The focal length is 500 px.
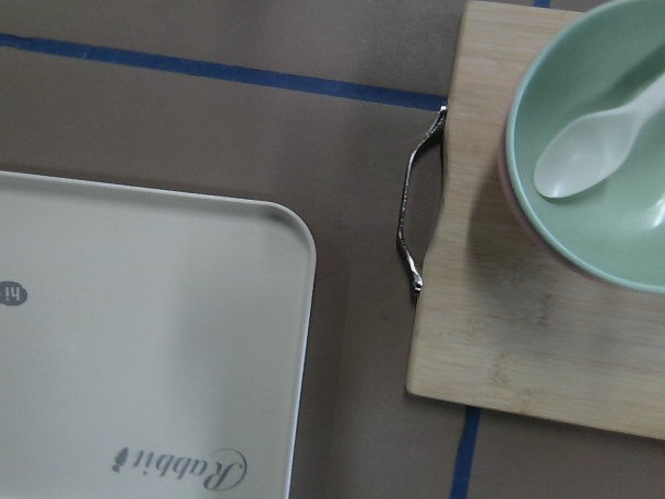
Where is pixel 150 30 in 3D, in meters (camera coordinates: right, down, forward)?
(-0.120, -0.144, 0.331)

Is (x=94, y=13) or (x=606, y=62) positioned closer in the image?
(x=606, y=62)

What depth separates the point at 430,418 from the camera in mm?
309

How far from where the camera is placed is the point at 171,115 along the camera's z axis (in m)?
0.328

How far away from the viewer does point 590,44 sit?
0.806 feet

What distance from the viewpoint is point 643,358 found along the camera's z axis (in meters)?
0.292

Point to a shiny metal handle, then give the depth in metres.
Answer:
(403, 215), 0.312 metres

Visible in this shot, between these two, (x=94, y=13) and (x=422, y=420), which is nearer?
(x=422, y=420)

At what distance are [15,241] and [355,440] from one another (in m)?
0.256

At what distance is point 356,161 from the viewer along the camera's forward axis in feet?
1.037

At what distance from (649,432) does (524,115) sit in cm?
19.9

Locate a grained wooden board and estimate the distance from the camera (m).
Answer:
(531, 345), 0.296 m

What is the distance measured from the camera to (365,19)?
0.318 metres

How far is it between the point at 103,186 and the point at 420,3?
0.764ft

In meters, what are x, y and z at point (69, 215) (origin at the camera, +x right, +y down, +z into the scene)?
(-0.173, -0.022, 0.332)

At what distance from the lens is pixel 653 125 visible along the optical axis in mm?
268

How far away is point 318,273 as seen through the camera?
1.040ft

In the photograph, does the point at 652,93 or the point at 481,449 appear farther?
the point at 481,449

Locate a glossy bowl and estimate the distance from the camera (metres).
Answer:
(629, 202), 0.276 metres

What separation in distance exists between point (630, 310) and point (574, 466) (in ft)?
0.324
